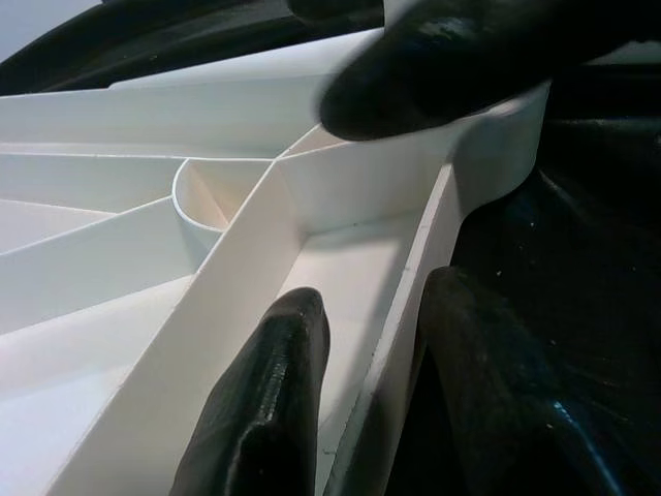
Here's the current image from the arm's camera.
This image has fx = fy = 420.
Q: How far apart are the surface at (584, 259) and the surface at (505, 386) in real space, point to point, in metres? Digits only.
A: 0.079
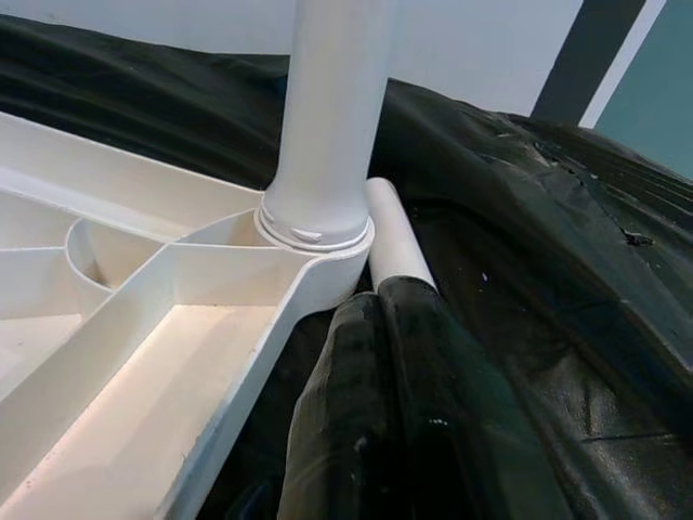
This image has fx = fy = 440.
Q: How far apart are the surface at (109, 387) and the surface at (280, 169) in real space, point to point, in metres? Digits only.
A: 0.111
